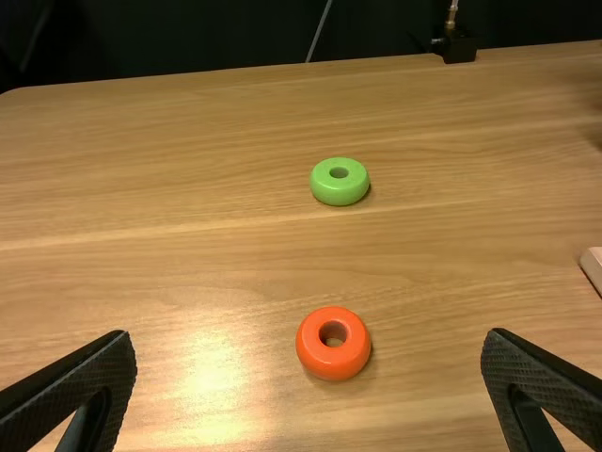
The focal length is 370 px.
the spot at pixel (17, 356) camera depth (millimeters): 230
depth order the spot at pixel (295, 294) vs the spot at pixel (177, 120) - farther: spot at pixel (177, 120)
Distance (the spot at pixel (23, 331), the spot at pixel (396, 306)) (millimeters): 249
